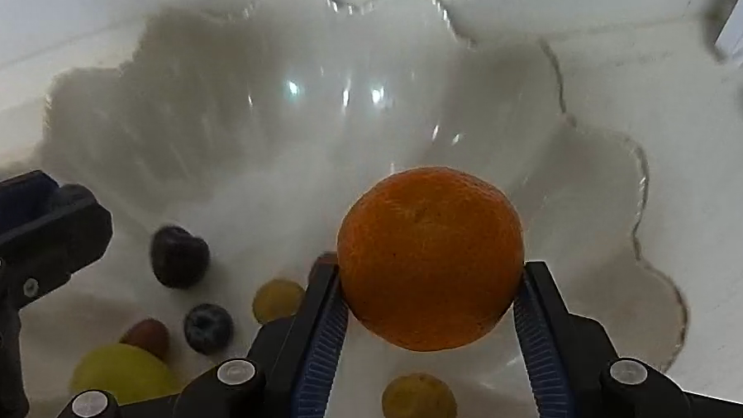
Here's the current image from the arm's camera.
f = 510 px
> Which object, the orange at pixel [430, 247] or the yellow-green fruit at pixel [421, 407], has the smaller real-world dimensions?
yellow-green fruit
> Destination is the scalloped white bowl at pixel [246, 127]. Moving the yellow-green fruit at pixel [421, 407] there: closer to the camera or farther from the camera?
farther
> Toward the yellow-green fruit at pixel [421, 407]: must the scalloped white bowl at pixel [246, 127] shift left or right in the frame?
right
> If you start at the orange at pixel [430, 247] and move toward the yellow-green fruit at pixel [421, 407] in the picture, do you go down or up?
down
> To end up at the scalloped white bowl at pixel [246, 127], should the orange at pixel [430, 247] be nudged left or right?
left
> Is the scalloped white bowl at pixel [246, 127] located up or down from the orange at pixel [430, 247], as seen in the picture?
up
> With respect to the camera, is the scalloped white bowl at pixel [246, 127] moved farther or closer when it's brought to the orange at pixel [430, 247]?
closer
